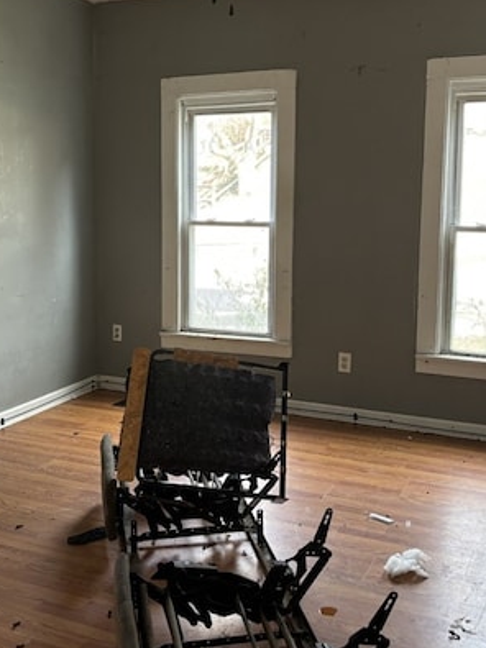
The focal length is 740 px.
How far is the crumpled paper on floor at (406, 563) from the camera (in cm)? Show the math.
Endpoints: (383, 567), (430, 567)
Real span: about 16.5 cm
Apparent span = 430 - 383 = 47 px
Depth = focal length * real span / apparent span = 740 * 16.5 / 47 = 259.8 cm
